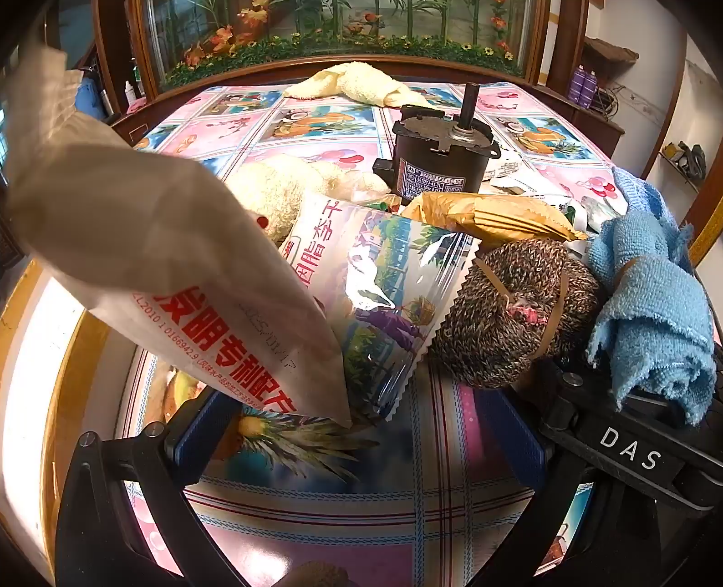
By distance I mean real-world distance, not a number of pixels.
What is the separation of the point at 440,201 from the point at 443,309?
56mm

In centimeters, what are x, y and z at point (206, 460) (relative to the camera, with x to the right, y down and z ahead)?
(-5.1, 5.5, 7.1)

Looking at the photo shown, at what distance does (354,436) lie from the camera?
10.1 centimetres

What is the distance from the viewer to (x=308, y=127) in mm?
275

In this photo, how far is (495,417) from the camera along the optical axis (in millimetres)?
89

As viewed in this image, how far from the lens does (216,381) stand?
2.66 inches

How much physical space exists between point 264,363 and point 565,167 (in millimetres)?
357

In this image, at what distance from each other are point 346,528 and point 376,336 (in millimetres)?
76

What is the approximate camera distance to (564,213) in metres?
0.142

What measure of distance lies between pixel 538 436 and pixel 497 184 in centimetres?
19.8

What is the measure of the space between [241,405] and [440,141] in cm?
16.0

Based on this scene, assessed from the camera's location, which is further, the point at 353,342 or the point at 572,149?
the point at 572,149

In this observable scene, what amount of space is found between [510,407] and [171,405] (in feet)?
0.468

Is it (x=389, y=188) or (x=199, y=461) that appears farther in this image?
(x=389, y=188)

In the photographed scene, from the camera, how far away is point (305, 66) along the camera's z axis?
85.4cm

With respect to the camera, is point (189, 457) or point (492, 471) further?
point (492, 471)

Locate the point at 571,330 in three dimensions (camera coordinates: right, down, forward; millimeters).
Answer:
(70, 12, 74)

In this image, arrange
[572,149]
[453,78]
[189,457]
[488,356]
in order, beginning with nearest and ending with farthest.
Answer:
[189,457] < [488,356] < [572,149] < [453,78]

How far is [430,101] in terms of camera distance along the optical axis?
36.0cm

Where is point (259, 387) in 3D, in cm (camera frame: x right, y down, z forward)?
(-3.0, 2.8, 7.7)

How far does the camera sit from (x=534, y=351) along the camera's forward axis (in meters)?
0.077

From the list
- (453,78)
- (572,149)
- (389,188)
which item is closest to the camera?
(389,188)

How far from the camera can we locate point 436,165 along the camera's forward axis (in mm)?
137
